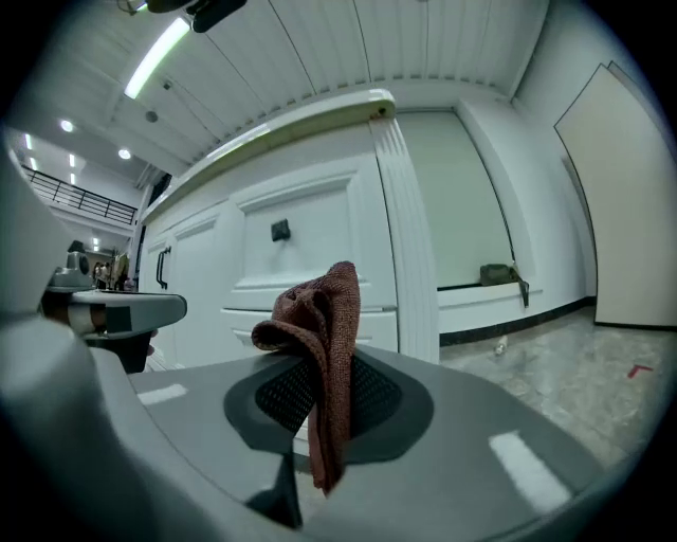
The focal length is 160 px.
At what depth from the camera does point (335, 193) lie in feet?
0.737

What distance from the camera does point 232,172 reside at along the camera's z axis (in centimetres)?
30.2

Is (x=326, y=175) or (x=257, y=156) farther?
(x=257, y=156)

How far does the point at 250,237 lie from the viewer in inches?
10.11

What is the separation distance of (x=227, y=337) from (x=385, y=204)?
339 mm

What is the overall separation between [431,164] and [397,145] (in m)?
1.575

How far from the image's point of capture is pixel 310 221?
23.1 cm

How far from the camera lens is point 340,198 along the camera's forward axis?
0.222 m

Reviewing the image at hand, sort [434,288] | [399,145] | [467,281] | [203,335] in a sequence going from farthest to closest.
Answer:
[467,281] → [203,335] → [399,145] → [434,288]

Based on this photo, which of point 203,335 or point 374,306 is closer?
point 374,306

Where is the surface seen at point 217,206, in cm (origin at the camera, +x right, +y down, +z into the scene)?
(-26.7, -13.1, 29.4)

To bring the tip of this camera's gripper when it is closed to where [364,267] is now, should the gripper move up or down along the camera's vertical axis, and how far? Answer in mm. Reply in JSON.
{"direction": "up", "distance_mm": 51}

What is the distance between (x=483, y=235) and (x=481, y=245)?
9.3 cm

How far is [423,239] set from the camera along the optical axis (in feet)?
0.611

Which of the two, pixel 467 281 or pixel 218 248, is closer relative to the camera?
pixel 218 248

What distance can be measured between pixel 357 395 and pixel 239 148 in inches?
17.26

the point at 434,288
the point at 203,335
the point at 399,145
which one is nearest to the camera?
the point at 434,288

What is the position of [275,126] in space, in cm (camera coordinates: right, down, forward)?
(-11.9, -26.9, 23.8)

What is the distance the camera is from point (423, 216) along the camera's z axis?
18.9 centimetres

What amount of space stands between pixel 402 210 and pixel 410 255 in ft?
0.204

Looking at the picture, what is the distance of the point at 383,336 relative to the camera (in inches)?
7.21

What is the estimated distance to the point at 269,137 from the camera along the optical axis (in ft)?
0.831

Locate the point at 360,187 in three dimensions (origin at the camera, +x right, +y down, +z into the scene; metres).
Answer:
(0.032, -0.111, 0.212)

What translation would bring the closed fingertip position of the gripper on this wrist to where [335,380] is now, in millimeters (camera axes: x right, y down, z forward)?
(6, 13, -26)

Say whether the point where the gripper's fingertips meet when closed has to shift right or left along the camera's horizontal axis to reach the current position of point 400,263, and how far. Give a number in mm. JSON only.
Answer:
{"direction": "right", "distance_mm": 85}

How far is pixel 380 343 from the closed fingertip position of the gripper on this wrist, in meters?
0.106

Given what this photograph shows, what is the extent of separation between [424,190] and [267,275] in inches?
60.91
